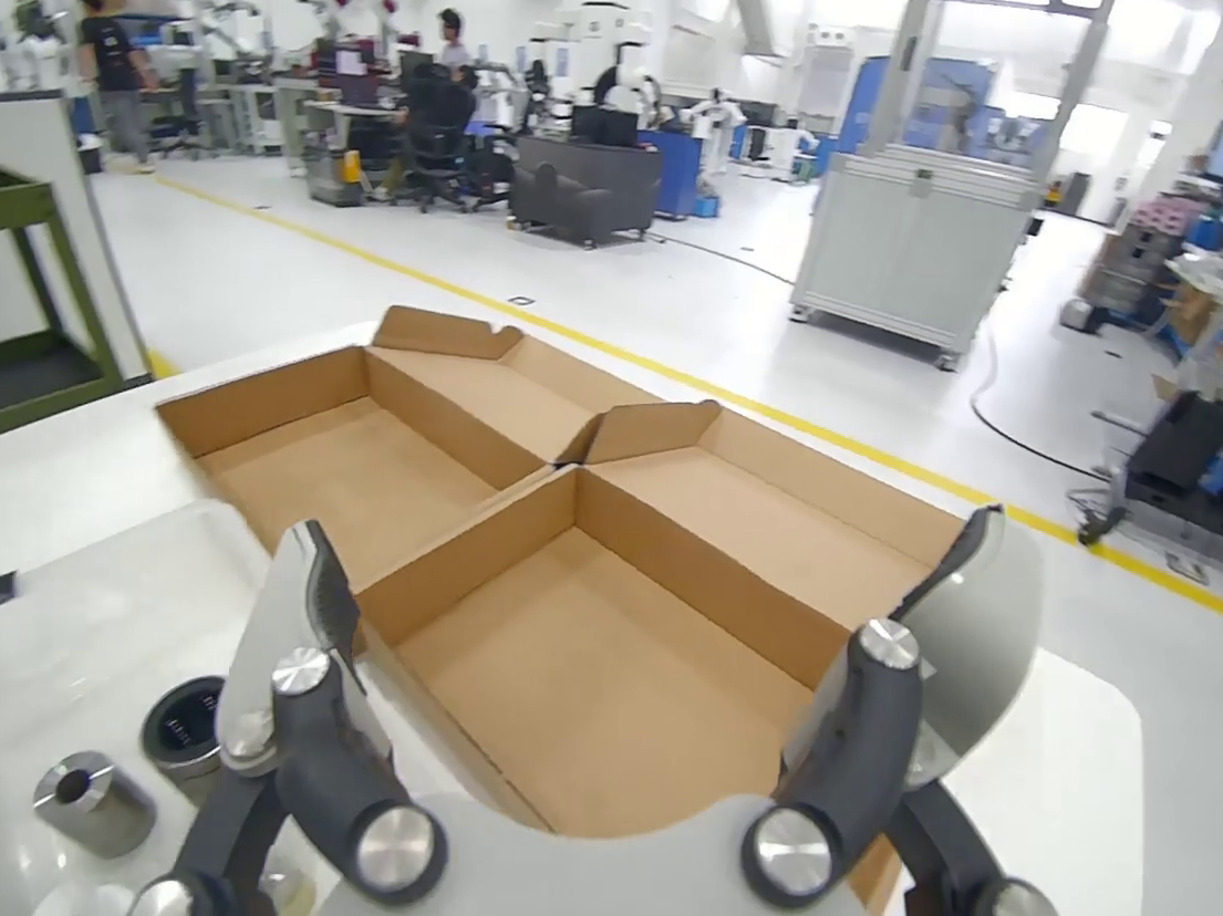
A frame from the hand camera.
Tell me how wide the grey metal cylinder at pixel (83, 799) is. Reply in plain English.
4 cm wide.
What distance separates the grey metal cylinder at pixel (83, 799) from the camera? Reply in plain English.
Estimated at 24 cm.
